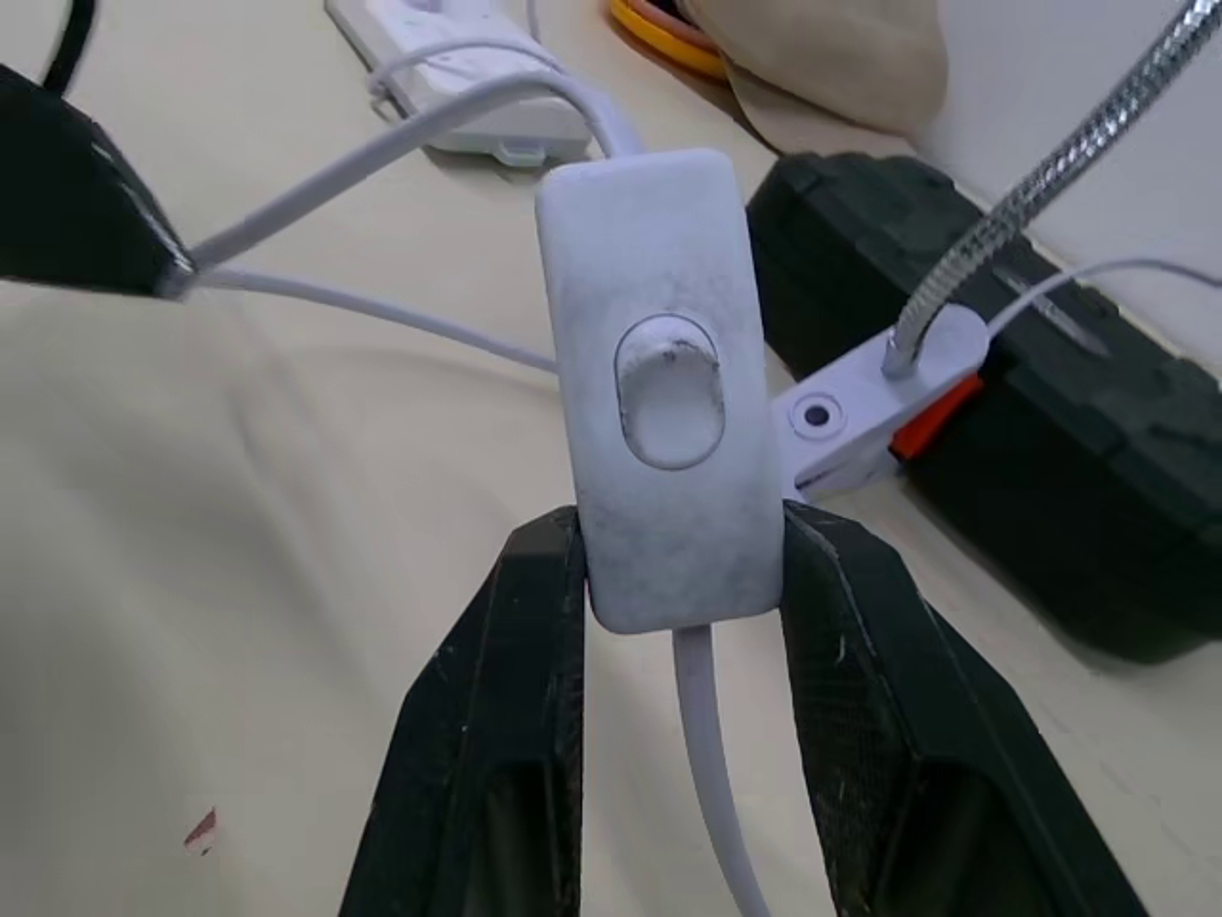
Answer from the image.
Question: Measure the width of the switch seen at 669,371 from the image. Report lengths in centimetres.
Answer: About 1.1 cm.

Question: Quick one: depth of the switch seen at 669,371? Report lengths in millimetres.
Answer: Its depth is about 85 mm.

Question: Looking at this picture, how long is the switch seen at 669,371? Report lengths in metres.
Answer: I'd say 0.018 m.

